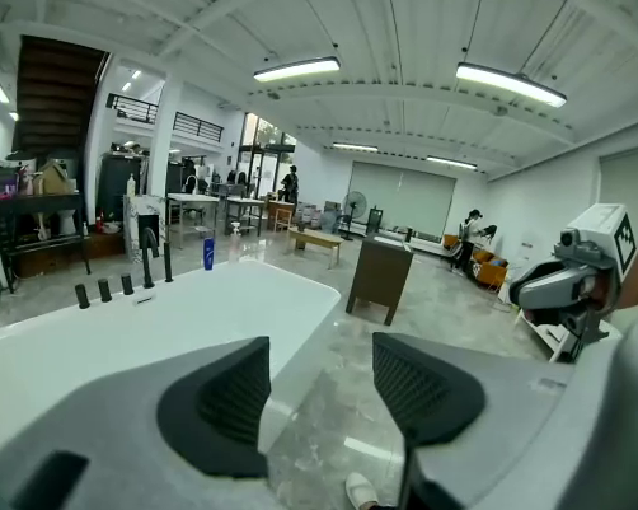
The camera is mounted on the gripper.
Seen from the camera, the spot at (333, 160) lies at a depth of 5.56 m.
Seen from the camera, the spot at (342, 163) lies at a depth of 5.51 m.
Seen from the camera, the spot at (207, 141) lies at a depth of 5.62 m.
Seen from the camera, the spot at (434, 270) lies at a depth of 4.08 m.
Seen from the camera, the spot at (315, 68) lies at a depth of 1.65 m.
